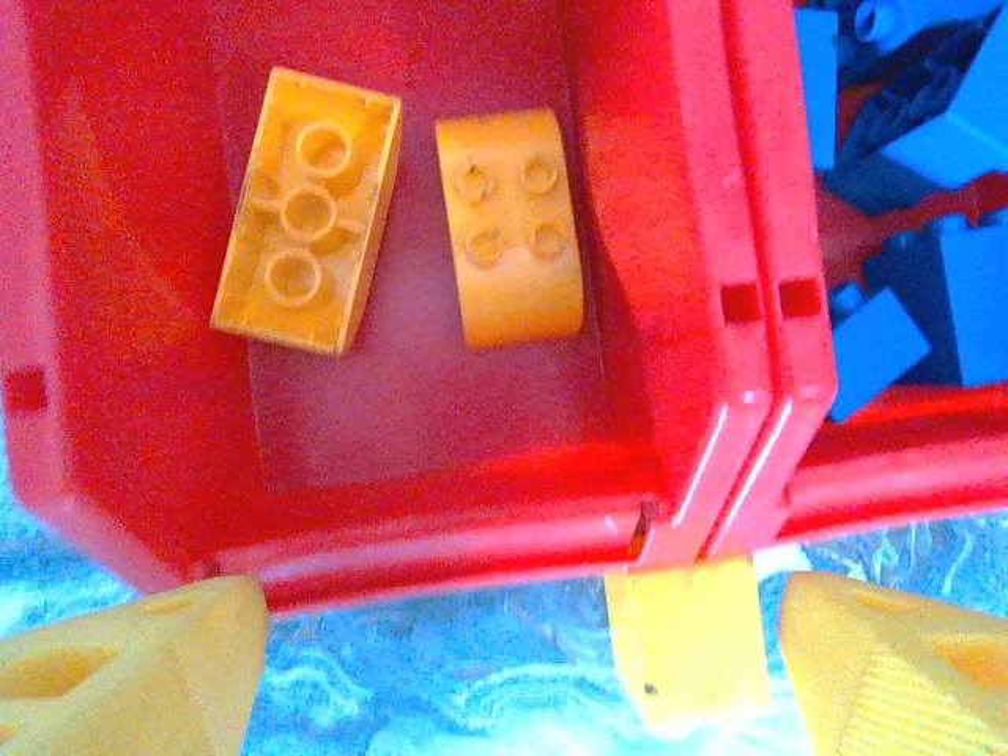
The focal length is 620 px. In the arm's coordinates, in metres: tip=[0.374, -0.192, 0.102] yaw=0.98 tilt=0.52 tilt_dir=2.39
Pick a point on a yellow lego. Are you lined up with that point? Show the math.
Yellow lego: at (685, 638)
Where the gripper would land: (502, 551)
Offset right in the image ≈ 0.044 m
Offset up in the image ≈ -0.023 m
Image right, in the arm's axes = (cos(yaw), sin(yaw)) = (cos(0.98), sin(0.98)) = (0.557, 0.830)
Image up, in the arm's axes = (-sin(yaw), cos(yaw)) = (-0.830, 0.557)
Move = offset right * image right + offset up * image up = 0.044 * (0.557, 0.830) + (-0.023) * (-0.830, 0.557) = (0.044, 0.024) m
New position = tip + move = (0.374, -0.192) + (0.044, 0.024) = (0.418, -0.168) m
Length of the move = sqrt(0.044^2 + 0.024^2) = 0.050 m
Lined up (within 0.02 m)? 0.050 >= 0.02, so no
